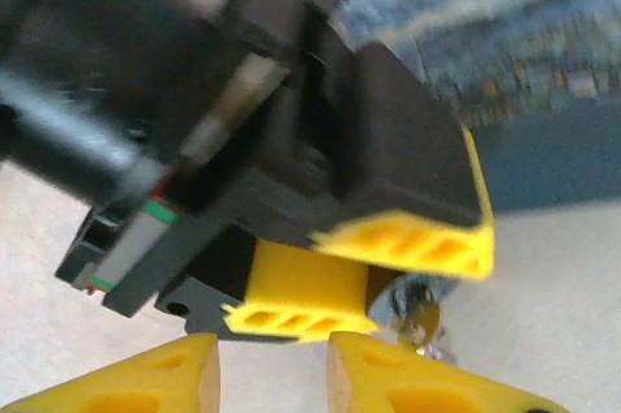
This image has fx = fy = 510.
sideways offset the tin at 531,21 vs gripper
Reply in plain English.
Answer:
It's 8.7 cm to the right.
How much distance separates the camera from the tin at 531,21? Reply in plain English.
Answer:
It's roughly 16.9 cm from the lens.
